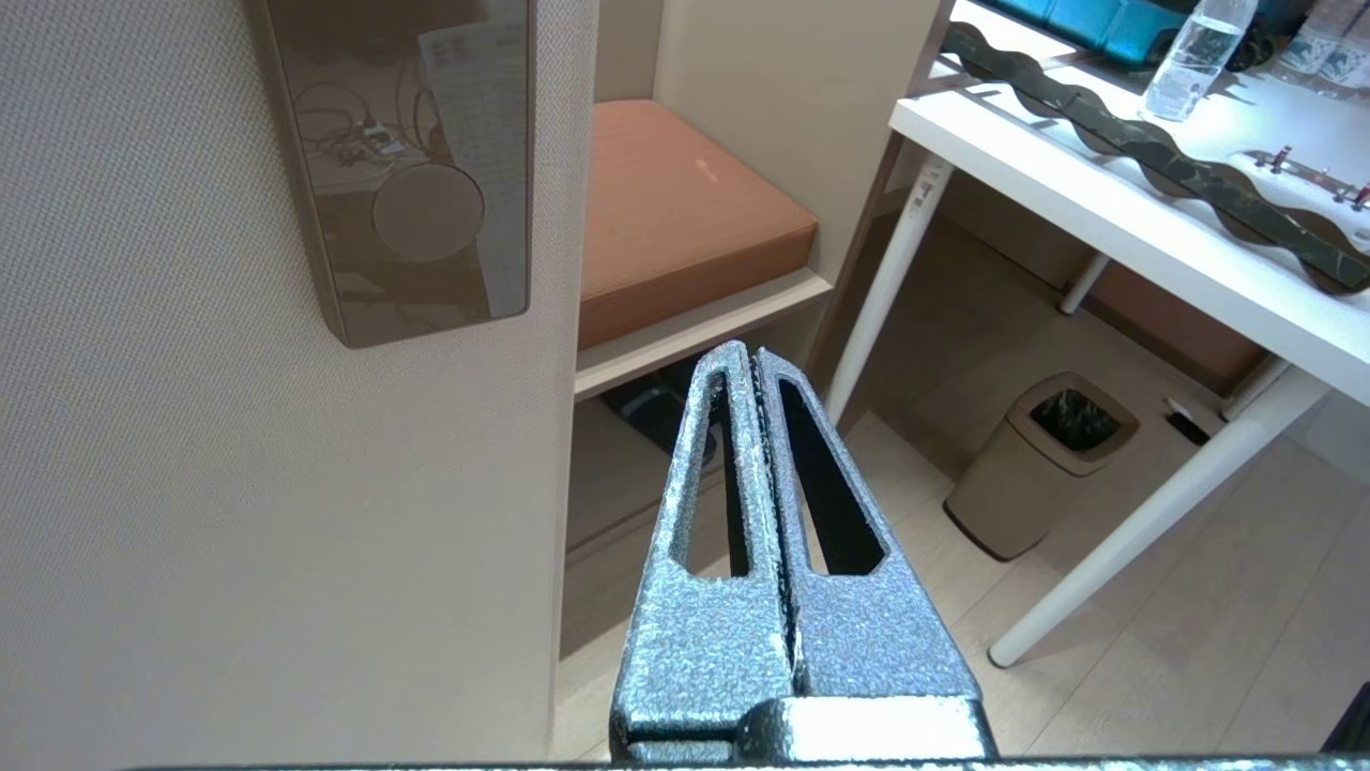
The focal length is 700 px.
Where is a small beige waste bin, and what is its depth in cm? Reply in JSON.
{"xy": [1067, 426], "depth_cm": 122.5}
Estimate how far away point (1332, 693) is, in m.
1.24
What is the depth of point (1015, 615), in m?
1.23
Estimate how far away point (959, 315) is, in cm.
180.7
